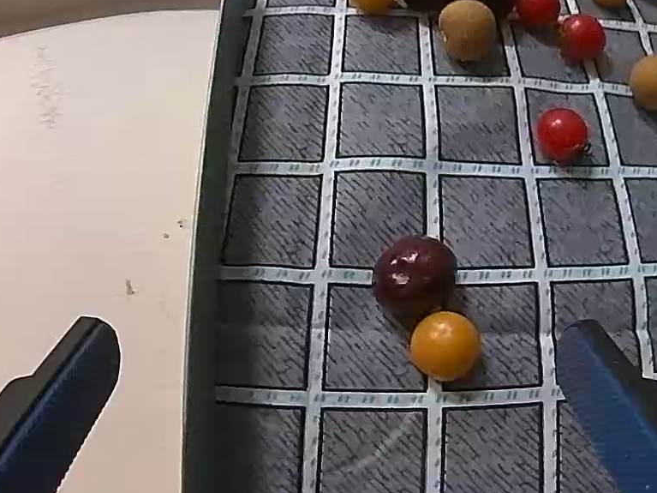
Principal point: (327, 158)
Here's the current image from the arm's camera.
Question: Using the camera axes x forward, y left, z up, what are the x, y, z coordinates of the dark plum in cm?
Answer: (15.7, -2.3, -3.1)

